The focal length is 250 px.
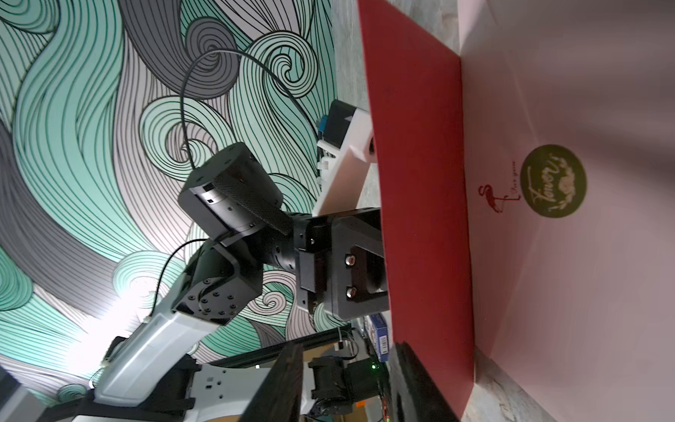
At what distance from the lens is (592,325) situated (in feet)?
0.32

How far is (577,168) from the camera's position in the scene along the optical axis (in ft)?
0.31

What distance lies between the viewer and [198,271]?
257 mm

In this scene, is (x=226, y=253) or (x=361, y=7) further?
(x=226, y=253)

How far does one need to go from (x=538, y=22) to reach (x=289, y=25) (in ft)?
1.64

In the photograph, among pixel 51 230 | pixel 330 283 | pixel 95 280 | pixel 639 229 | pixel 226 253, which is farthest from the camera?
pixel 95 280

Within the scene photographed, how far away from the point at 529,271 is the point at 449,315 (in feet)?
0.16

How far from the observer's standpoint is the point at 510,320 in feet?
0.47

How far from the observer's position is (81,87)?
1.540 ft

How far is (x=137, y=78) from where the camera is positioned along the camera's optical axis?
0.48m

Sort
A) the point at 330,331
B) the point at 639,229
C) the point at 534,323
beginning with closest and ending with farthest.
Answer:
1. the point at 639,229
2. the point at 534,323
3. the point at 330,331

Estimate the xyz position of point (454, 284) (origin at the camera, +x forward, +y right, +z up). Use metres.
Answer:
(0.156, 0.073, -0.043)

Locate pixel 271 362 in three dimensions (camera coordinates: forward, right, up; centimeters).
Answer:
(82.7, -21.3, -46.1)

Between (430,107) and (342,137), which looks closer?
(430,107)

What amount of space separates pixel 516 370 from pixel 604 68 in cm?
14.4

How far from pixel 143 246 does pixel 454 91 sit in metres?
0.73

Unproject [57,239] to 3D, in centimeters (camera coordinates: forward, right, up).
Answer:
(57.4, -62.4, -6.1)

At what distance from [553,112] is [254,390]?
50.7cm

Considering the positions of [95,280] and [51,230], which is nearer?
[51,230]

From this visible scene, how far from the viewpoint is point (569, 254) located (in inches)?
4.03

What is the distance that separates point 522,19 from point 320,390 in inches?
21.31

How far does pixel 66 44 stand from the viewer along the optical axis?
0.44 meters

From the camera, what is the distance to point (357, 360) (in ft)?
1.68
